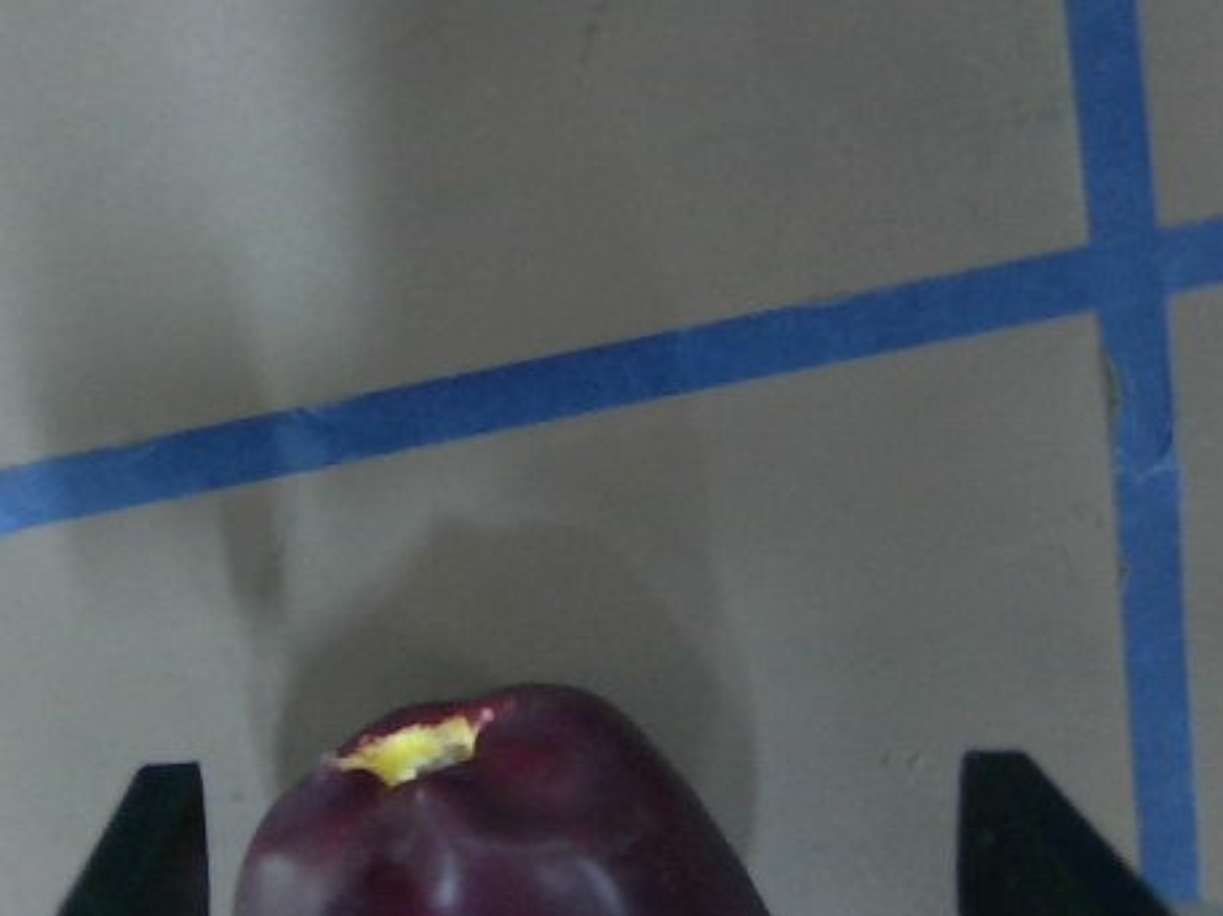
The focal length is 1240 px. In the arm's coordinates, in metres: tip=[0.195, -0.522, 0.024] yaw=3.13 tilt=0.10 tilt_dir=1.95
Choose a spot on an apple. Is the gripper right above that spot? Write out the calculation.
Apple: pixel (508, 831)
Going straight down, the gripper lands at: (564, 740)
Gap right in the picture ≈ -0.009 m
Gap up in the picture ≈ -0.006 m
Picture right, in the arm's axes = (cos(yaw), sin(yaw)) = (cos(3.13), sin(3.13)) = (-1.000, 0.012)
Picture up, in the arm's axes = (-sin(yaw), cos(yaw)) = (-0.012, -1.000)
Move = gap right × picture right + gap up × picture up = -0.009 × (-1.000, 0.012) + (-0.006) × (-0.012, -1.000) = (0.009, 0.006) m
Goal = tip + move = (0.195, -0.522) + (0.009, 0.006) = (0.204, -0.516) m
Distance to move = √(0.009² + 0.006²) = 0.011 m
Lined up (within 0.02 m)? 0.011 < 0.02, so yes
